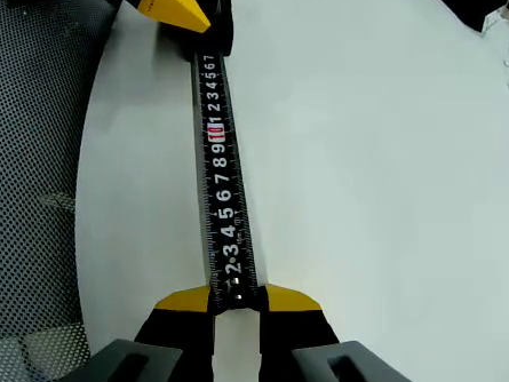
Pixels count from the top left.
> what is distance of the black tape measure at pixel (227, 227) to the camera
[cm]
It's roughly 11.9 centimetres from the lens.
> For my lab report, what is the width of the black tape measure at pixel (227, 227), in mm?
roughly 23 millimetres
